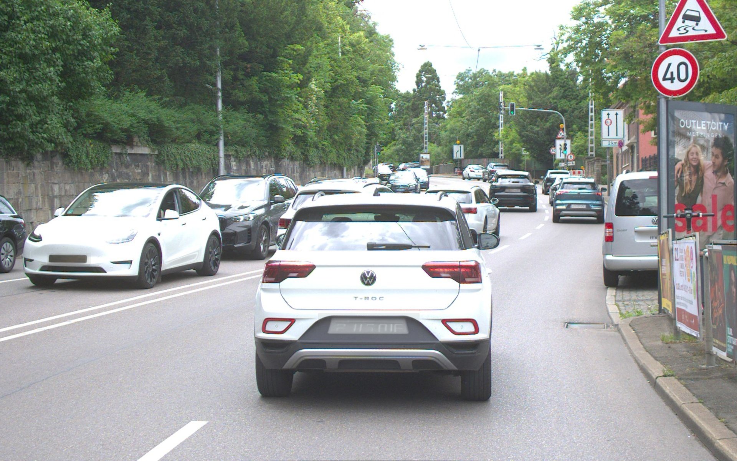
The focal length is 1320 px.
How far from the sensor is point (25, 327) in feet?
48.5

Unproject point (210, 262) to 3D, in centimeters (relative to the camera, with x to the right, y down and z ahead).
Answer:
(-264, 62, 2235)

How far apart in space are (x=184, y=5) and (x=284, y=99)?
10.2 m

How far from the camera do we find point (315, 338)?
8.74 meters

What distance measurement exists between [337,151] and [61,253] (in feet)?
151

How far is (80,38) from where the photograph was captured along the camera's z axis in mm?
31636

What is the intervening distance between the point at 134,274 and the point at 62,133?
12.3m

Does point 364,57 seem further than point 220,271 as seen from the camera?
Yes

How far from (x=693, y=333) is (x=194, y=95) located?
30585 mm

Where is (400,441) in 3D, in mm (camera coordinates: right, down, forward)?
(222, 1371, 8441)

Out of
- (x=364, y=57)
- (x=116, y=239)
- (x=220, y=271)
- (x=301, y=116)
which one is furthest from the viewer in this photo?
(x=364, y=57)

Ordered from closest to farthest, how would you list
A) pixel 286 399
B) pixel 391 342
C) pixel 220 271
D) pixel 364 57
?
pixel 391 342 < pixel 286 399 < pixel 220 271 < pixel 364 57

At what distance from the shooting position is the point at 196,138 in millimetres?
40940

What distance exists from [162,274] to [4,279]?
2.94 metres

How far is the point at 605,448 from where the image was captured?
8.24 metres

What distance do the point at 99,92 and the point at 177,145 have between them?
19.8ft

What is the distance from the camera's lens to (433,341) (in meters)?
8.68

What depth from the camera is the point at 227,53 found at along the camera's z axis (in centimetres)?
4441

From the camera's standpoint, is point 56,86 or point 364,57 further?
point 364,57

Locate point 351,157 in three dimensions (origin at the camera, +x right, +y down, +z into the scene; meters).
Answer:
(-0.79, -3.64, 70.34)

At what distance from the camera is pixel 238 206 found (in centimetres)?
2721

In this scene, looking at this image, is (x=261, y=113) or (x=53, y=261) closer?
(x=53, y=261)

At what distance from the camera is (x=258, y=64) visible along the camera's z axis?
1869 inches
